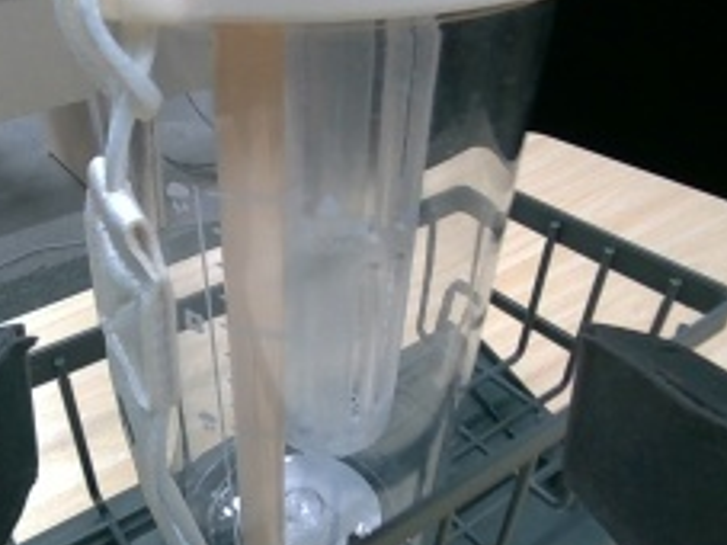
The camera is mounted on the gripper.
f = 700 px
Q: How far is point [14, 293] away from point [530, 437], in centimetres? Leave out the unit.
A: 152
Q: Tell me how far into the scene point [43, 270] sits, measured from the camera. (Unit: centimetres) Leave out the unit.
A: 152
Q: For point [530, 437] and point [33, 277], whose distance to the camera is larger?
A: point [33, 277]
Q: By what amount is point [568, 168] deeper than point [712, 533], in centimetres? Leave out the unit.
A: 42
